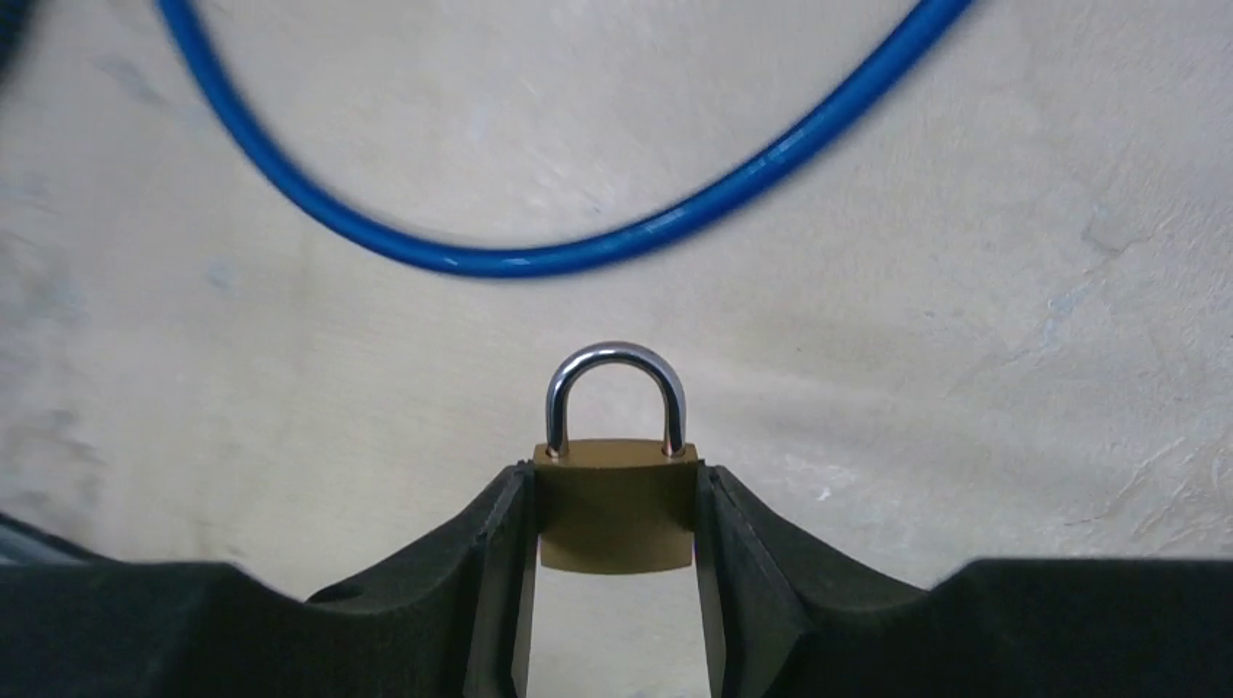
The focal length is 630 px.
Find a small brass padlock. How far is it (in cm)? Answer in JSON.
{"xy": [614, 483], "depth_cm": 14.0}
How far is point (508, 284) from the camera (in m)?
0.24
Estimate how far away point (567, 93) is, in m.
0.22
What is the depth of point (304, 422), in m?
0.29
